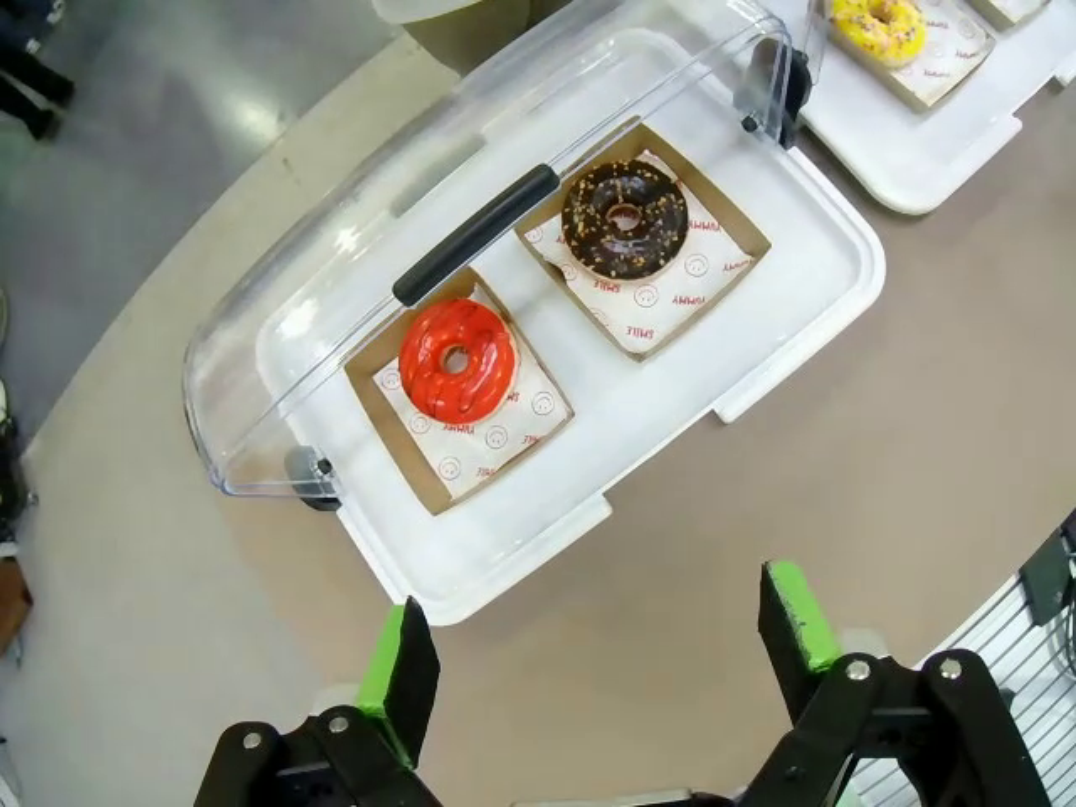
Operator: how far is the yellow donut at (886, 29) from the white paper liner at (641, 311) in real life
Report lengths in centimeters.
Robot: ~33.8 centimeters
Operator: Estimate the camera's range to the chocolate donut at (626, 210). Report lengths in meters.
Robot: ~0.424 meters
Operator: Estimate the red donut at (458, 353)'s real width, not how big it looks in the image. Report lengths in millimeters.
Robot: ~87 millimeters
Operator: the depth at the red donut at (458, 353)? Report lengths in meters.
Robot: ~0.460 meters
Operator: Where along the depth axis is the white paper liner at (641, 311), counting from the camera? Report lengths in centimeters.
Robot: ~44.2 centimeters
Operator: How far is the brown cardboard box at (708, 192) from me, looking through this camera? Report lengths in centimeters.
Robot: ~41.9 centimeters
